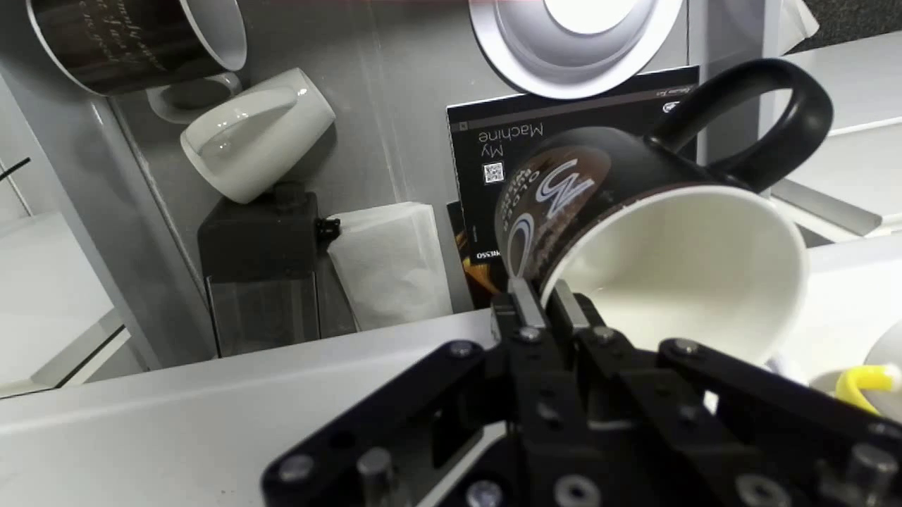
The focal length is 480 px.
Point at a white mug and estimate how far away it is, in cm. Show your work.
Pixel: (261, 134)
Opposite edges: (201, 176), (318, 90)
Span in the image = sqrt((318 - 201)^2 + (176 - 90)^2) = 145 px
Actual span ≈ 10.7 cm
Distance = focal length * actual span / span in the image = 480 * 10.7 / 145 = 35.4 cm
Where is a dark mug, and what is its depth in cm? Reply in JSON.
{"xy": [134, 42], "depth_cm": 31.1}
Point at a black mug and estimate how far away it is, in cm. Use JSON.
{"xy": [655, 240], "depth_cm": 20.9}
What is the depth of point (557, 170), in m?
0.18
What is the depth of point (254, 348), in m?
0.43
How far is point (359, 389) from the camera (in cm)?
28.6
